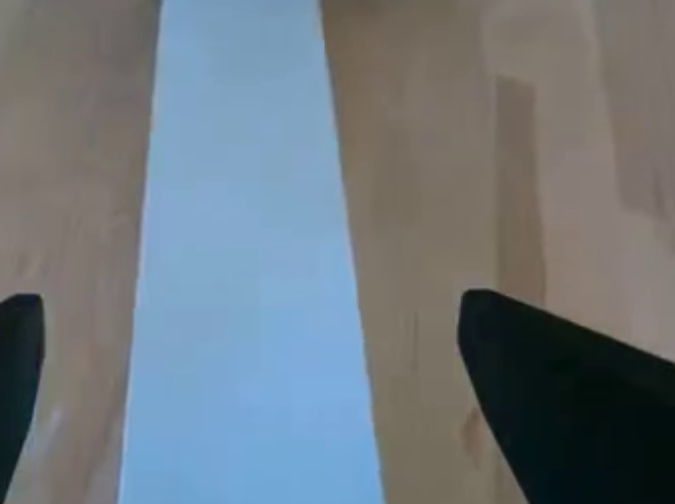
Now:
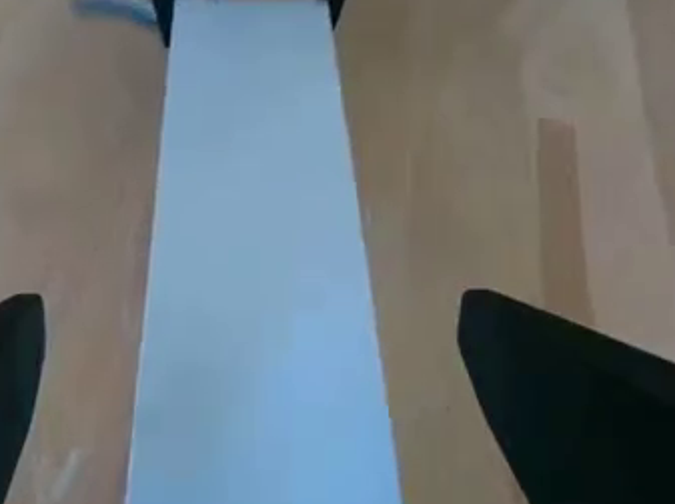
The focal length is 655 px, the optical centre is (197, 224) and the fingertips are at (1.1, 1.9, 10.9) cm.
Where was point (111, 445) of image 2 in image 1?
[95, 403]
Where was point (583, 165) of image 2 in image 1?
[540, 121]
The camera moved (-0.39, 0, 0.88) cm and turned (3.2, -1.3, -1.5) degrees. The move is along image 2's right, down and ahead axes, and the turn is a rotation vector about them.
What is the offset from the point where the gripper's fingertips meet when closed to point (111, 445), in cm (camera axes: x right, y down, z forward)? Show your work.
In image 1: (95, 403)
Lens distortion: small
Corrected for the turn = (95, 403) rotated by (-3.2, 1.3, 1.5) degrees = (103, 440)
Disparity in x = 103 − 111 = -8 px, too small to triangulate
Depth by eye ≈ 17.3 cm
Right of the camera = (x − centre x) × depth ÷ focal length = (111 − 197) × 17.3 ÷ 655 = -2.3 cm
Down from the camera = (y − centre y) × depth ÷ focal length = (445 − 224) × 17.3 ÷ 655 = 5.8 cm
From the fingertips = (right, down, depth) − fingertips = (-2.3, 5.8, 17.3) − (1.1, 1.9, 10.9) = (-3.4, 3.9, 6.4) cm
Between the fingers? no
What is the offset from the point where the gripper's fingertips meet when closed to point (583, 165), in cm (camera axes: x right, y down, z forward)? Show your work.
In image 1: (540, 121)
Lens distortion: small
Corrected for the turn = (540, 121) rotated by (-3.2, 1.3, 1.5) degrees = (559, 166)
Disparity in x = 559 − 583 = -24 px
Pixels from centre = 559 − 197 = 362 px
Depth = (focal length × move right − pixels from centre × move ahead) ÷ disparity = (655 × (-0.39) − 362 × 0.88) ÷ (-24) = (-255.45 − 318.56) ÷ (-24) = -574.01 ÷ (-24) = 23.9 cm
Right of the camera = (x − centre x) × depth ÷ focal length = (583 − 197) × 23.9 ÷ 655 = 14.1 cm
Down from the camera = (y − centre y) × depth ÷ focal length = (165 − 224) × 23.9 ÷ 655 = -2.2 cm
From the fingertips = (right, down, depth) − fingertips = (14.1, -2.2, 23.9) − (1.1, 1.9, 10.9) = (13.0, -4.1, 13.0) cm
Between the fingers? no
